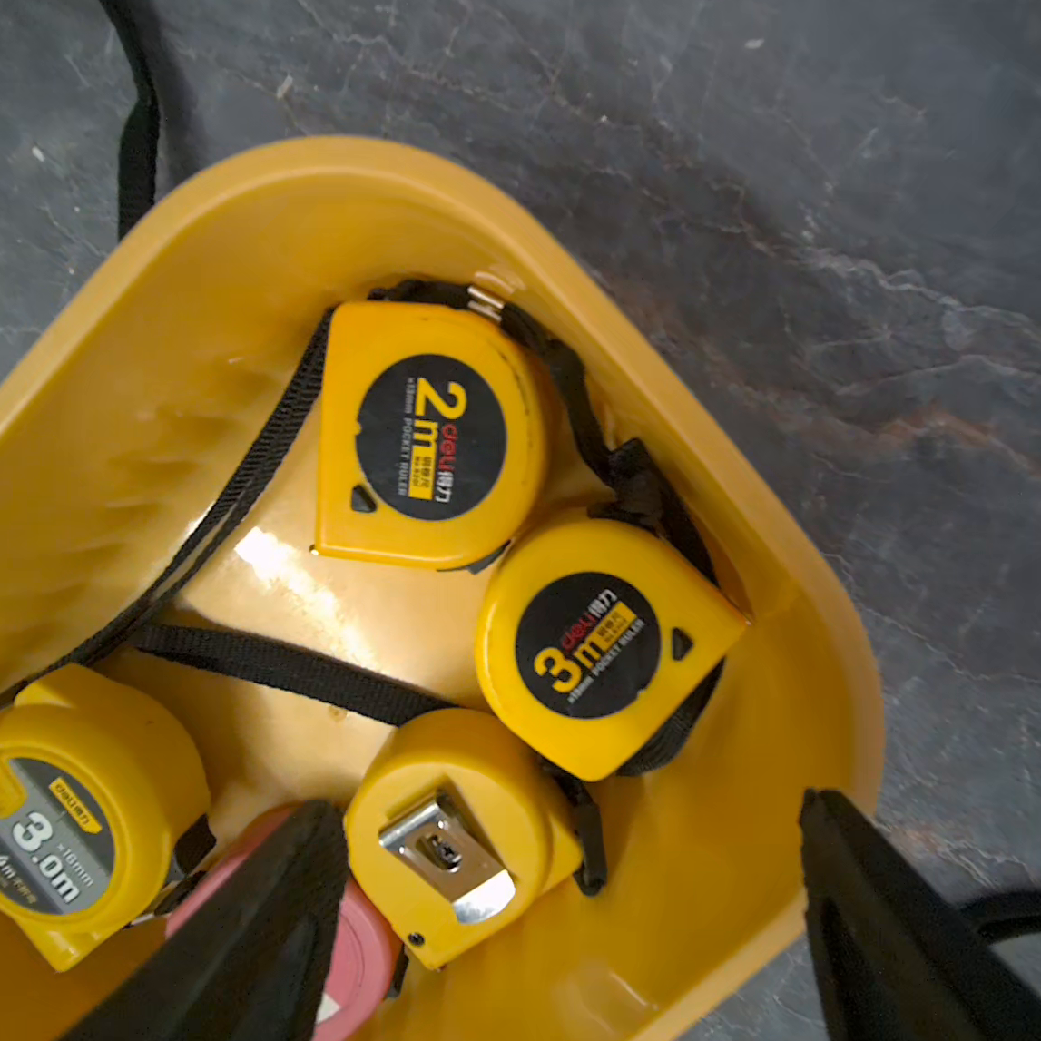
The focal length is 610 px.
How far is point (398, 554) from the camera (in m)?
0.142
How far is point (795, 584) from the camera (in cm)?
10.6
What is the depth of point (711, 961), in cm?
11.6
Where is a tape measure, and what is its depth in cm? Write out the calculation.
Position in the image: (73, 795)
Edges: (5, 708), (154, 907)
Span in the image = sqrt((154 - 5)^2 + (907 - 708)^2) = 249 px
Actual span ≈ 6.0 cm
Distance from the camera = focal length * actual span / span in the image = 610 * 6.0 / 249 = 14.7 cm
